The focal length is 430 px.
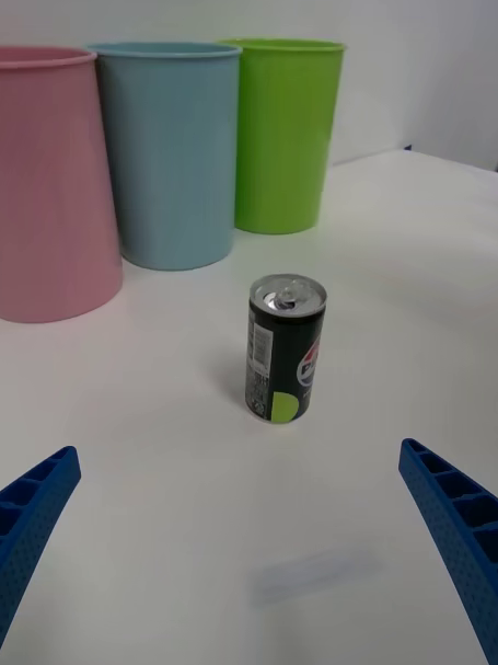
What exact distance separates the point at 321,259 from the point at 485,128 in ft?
3.235

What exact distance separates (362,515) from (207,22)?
0.592m

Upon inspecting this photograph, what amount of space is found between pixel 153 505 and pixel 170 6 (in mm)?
549

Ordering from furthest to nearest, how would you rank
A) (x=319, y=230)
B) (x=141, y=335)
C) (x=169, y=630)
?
(x=319, y=230), (x=141, y=335), (x=169, y=630)

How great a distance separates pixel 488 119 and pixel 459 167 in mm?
451

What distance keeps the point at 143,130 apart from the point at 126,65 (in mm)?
56

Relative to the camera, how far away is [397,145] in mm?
967

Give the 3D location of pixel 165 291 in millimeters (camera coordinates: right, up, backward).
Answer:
(-94, 46, -483)

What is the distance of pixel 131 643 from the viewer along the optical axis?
0.214 m

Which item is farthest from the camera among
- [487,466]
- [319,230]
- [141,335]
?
[319,230]

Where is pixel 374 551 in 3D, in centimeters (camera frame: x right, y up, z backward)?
(7.5, -13.1, -25.5)

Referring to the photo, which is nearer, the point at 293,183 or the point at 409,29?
the point at 293,183

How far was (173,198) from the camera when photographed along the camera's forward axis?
18.30 inches

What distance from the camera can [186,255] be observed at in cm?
51.0

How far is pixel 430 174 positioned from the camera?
84.1 centimetres

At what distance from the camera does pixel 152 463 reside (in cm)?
29.8

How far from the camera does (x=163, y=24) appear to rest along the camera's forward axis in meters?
0.510

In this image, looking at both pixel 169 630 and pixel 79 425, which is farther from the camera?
pixel 79 425

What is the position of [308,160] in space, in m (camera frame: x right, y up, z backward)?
(0.076, 0.222, -0.555)

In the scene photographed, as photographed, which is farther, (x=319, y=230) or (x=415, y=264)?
(x=319, y=230)

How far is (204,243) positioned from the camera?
1.673 feet

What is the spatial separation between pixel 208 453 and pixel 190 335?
5.56 inches

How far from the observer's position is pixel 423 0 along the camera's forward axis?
2.566 ft
